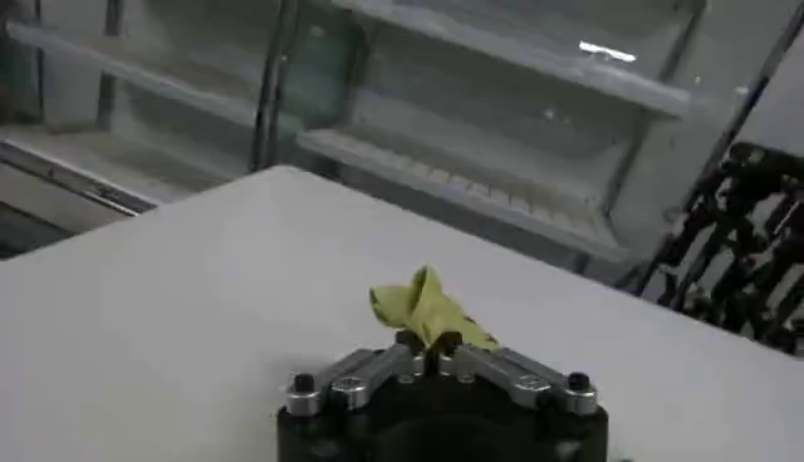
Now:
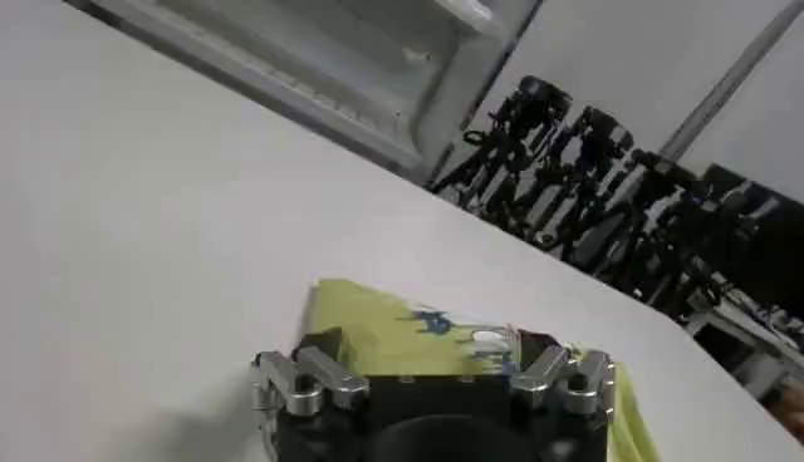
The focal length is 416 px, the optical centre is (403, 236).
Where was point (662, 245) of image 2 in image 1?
out of view
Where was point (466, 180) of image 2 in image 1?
[675, 262]
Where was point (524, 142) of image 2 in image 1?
[751, 218]
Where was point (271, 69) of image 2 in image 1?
[469, 184]
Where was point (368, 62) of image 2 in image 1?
[551, 157]
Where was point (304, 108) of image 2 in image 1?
[504, 217]
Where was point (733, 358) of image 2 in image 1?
out of view
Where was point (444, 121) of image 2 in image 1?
[649, 210]
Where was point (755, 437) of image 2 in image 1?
out of view
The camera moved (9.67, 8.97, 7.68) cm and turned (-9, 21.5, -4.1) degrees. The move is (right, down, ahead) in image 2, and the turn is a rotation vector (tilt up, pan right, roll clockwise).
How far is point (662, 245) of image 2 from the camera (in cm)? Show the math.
In image 1: out of view, so can't triangulate
Estimated depth ≈ 144.6 cm
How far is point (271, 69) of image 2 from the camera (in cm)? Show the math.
In image 1: (469, 184)
Lens distortion: small
Without the rotation = (469, 184) rotated by (9, -21.5, 4.1) degrees = (317, 113)
Disparity in x = 317 - 271 = 46 px
Pixels from centre = 317 - 403 = -86 px
Depth = (focal length × move right - pixels from centre × move ahead) / disparity = (416 × 9.67 - (-86) × 7.68) / 46 = (4022.72 - (-660.48)) / 46 = 4683.2 / 46 = 101.8 cm
